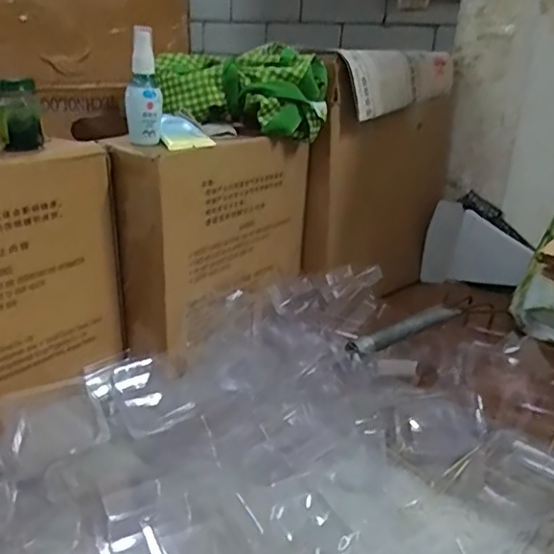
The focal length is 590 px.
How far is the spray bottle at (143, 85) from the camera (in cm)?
63.2
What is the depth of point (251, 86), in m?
0.702
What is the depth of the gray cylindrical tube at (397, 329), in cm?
72.9
